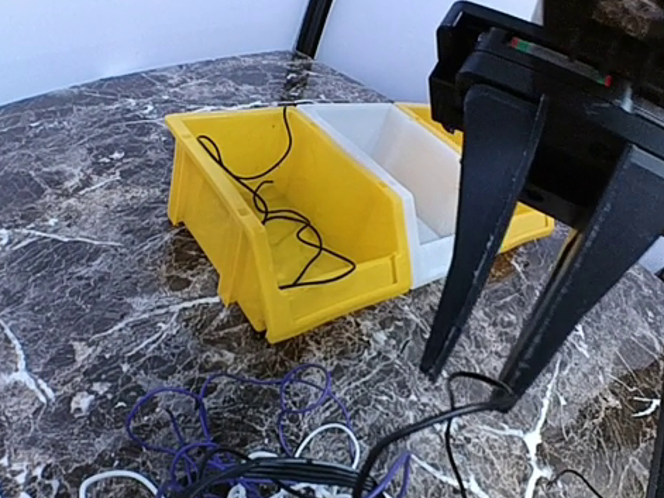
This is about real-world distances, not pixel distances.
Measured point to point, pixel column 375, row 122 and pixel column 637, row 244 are 383 millimeters apart.
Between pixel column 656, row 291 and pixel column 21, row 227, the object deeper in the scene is pixel column 656, row 291.
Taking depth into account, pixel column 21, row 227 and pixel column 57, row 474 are 198 millimeters apart.
